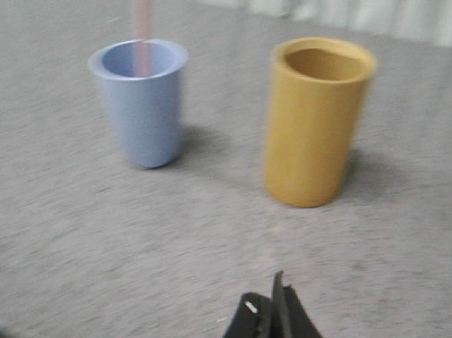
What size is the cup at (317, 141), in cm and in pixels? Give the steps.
Real size ≈ 14.8 cm
Edge pixels: (312, 206), (326, 38)
Size in the image = √((326 − 312)² + (206 − 38)²) = 169 px
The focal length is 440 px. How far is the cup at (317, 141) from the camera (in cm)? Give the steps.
Distance from the camera = focal length × real size / size in the image = 440 × 14.8 / 169 = 38.5 cm
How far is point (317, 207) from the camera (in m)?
0.42
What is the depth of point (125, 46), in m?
0.42
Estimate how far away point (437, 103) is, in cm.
57.4
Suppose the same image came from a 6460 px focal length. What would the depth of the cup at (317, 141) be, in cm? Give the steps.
Distance from the camera = focal length × real size / size in the image = 6460 × 14.8 / 169 = 565.7 cm
